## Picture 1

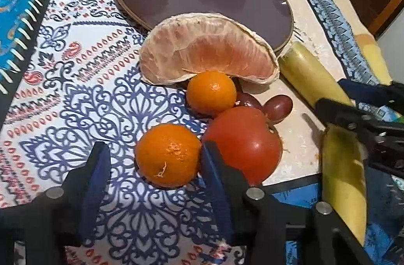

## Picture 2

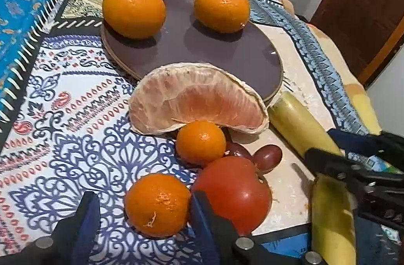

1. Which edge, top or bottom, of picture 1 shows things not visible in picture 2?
bottom
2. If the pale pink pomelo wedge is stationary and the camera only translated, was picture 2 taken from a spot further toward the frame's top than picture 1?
yes
